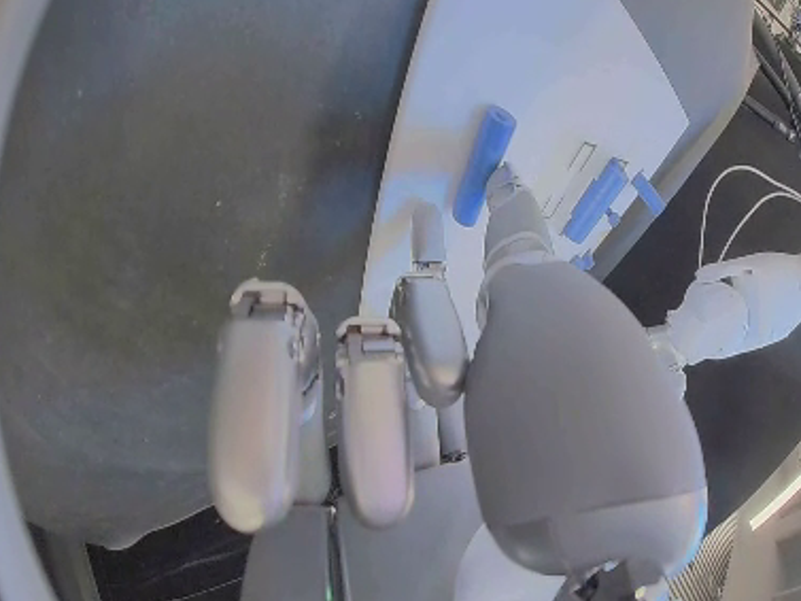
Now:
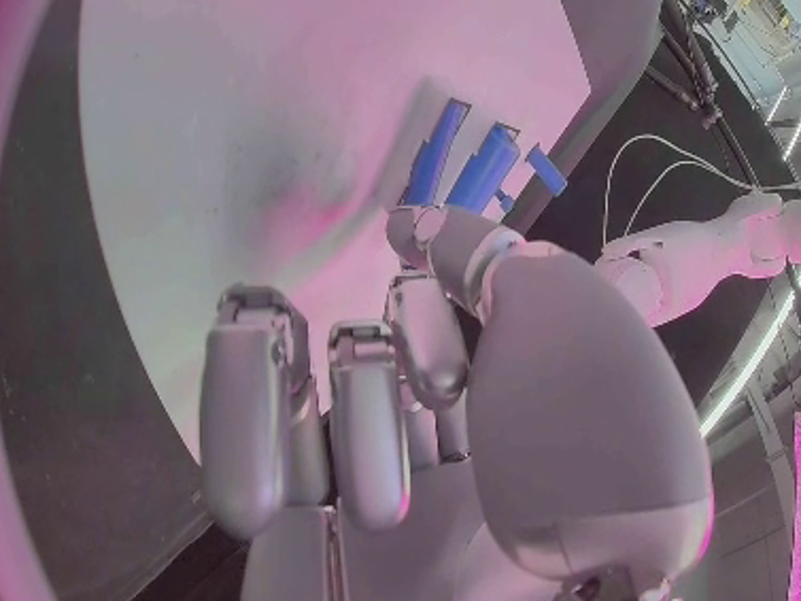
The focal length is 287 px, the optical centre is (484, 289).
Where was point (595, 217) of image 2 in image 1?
[692, 241]
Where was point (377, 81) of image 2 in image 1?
[541, 125]
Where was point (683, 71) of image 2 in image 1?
[780, 100]
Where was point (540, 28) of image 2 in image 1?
[644, 83]
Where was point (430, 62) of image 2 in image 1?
[571, 114]
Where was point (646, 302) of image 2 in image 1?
[733, 328]
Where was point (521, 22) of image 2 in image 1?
[630, 81]
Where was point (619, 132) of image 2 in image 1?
[718, 162]
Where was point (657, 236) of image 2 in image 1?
[748, 264]
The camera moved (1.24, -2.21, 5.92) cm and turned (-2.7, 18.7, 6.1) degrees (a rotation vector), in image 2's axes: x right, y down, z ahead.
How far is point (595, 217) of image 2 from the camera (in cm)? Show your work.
Match in image 1: (692, 241)
Lens distortion: too large to triangulate
Depth by eye ≈ 72.1 cm
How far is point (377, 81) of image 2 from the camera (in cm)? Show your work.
Match in image 1: (541, 125)
Lens distortion: too large to triangulate
Depth by eye ≈ 8.7 cm
